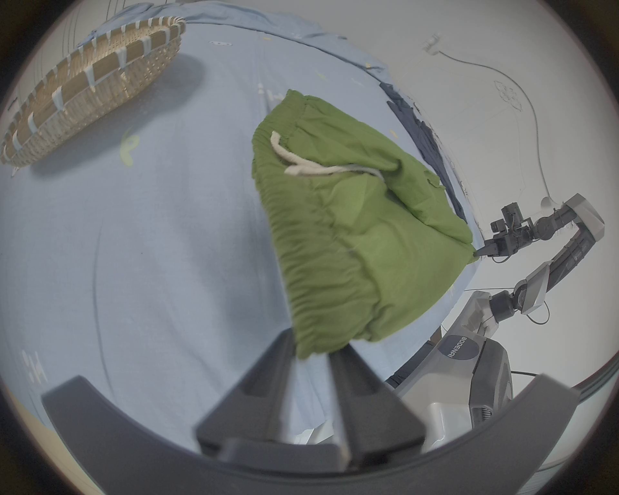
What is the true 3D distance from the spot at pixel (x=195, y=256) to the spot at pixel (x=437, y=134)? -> About 126.0 centimeters
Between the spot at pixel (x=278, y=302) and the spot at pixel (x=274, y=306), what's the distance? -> About 0.5 centimeters
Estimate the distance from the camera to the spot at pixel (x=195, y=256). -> About 10.2 centimeters
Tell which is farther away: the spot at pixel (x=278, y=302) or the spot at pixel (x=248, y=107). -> The spot at pixel (x=248, y=107)
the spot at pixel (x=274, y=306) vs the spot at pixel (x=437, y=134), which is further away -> The spot at pixel (x=437, y=134)
